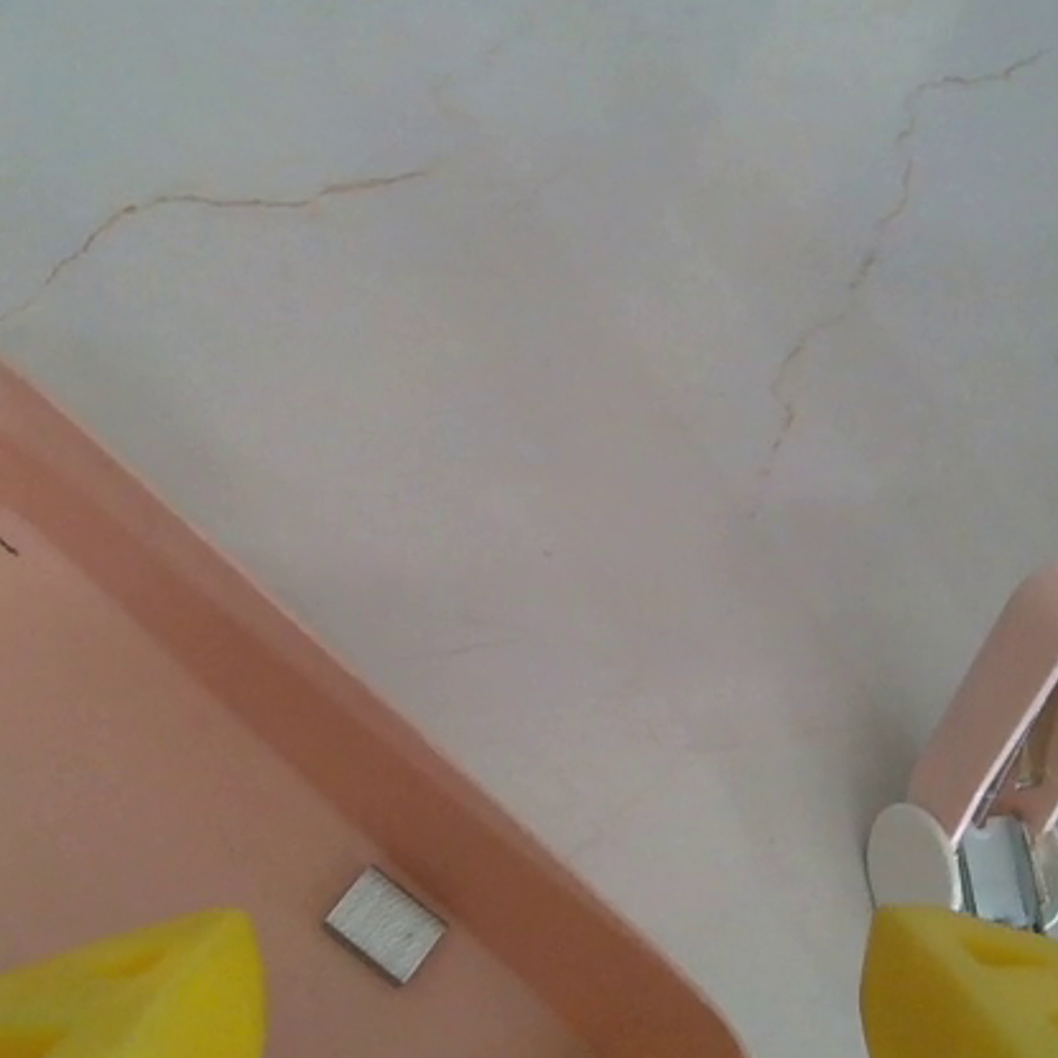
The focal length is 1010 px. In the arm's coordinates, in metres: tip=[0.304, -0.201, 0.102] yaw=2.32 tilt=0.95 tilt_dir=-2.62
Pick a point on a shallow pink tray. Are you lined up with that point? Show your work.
Shallow pink tray: pixel (574, 942)
Where the gripper would land if lowered vertically: (419, 1014)
Gap right in the image ≈ 0.018 m
Gap up in the image ≈ 0.008 m
Image right, in the arm's axes = (cos(yaw), sin(yaw)) = (cos(2.32), sin(2.32)) = (-0.681, 0.732)
Image up, in the arm's axes = (-sin(yaw), cos(yaw)) = (-0.732, -0.681)
Move = gap right × image right + gap up × image up = 0.018 × (-0.681, 0.732) + 0.008 × (-0.732, -0.681) = (-0.018, 0.008) m
Target = tip + move = (0.304, -0.201) + (-0.018, 0.008) = (0.286, -0.193) m
Distance to move = √((-0.018)² + 0.008²) = 0.01970 m
Lined up (within 0.02 m)? 0.01970 < 0.02, so yes
